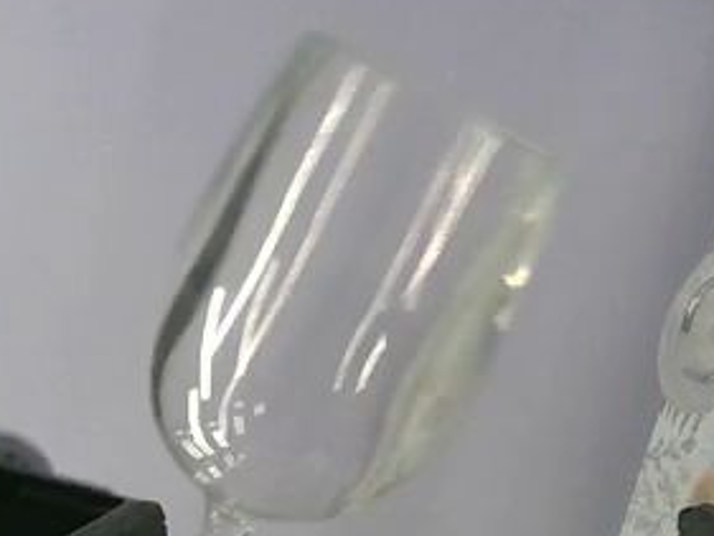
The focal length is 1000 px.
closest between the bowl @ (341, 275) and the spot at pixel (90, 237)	the bowl @ (341, 275)
